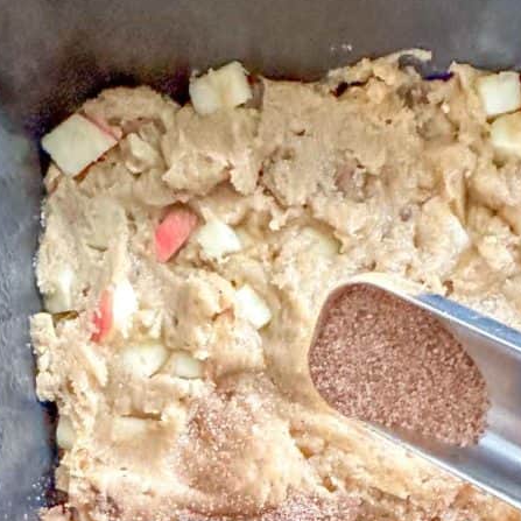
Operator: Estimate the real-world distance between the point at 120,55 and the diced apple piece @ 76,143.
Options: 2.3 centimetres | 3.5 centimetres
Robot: 2.3 centimetres
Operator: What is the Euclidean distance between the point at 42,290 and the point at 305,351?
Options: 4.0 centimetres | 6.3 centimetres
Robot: 6.3 centimetres
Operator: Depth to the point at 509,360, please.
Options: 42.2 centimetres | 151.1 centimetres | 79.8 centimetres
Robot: 42.2 centimetres
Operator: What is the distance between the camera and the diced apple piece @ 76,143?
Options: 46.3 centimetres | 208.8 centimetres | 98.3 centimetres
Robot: 46.3 centimetres
